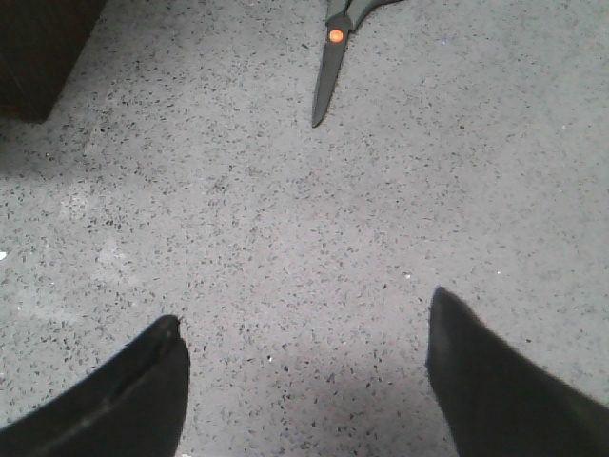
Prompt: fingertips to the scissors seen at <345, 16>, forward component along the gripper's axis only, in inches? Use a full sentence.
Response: The approach depth from the fingertips to the scissors seen at <345, 16> is about 11.1 inches.

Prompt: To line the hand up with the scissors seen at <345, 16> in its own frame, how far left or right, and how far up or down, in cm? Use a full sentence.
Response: The in-plane displacement from the gripper axis to the scissors seen at <345, 16> amounts to 2.8 centimetres right and 8.8 centimetres up.

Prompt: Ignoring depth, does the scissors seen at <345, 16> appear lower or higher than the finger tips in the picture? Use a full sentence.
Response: In the picture, the scissors seen at <345, 16> appears higher than the finger tips.

